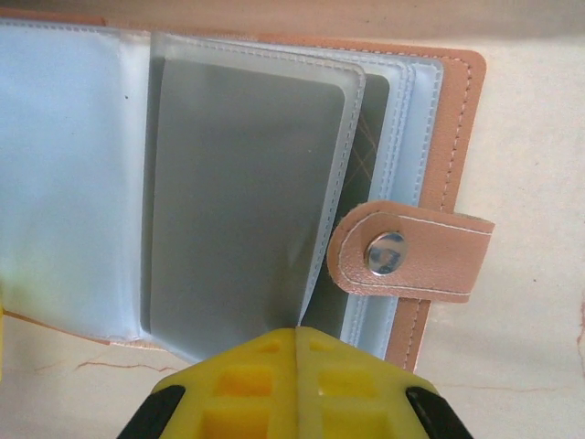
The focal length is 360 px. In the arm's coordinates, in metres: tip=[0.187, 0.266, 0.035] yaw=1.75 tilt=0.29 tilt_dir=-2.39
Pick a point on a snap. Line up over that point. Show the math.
Snap: pixel (384, 251)
Spot straight below the gripper: (299, 333)
Error right in the picture ≈ 0.020 m
Error up in the picture ≈ 0.030 m
Picture right, in the arm's axes = (cos(yaw), sin(yaw)) = (cos(1.75), sin(1.75)) = (-0.178, 0.984)
Picture up, in the arm's axes = (-sin(yaw), cos(yaw)) = (-0.984, -0.178)
Move = error right * picture right + error up * picture up = 0.020 * (-0.178, 0.984) + 0.030 * (-0.984, -0.178) = (-0.033, 0.014) m
Goal = tip + move = (0.187, 0.266) + (-0.033, 0.014) = (0.154, 0.280) m
Distance to move = sqrt((-0.033)^2 + 0.014^2) = 0.036 m
Lined up before moving (within 0.02 m)? 0.036 >= 0.02, so no
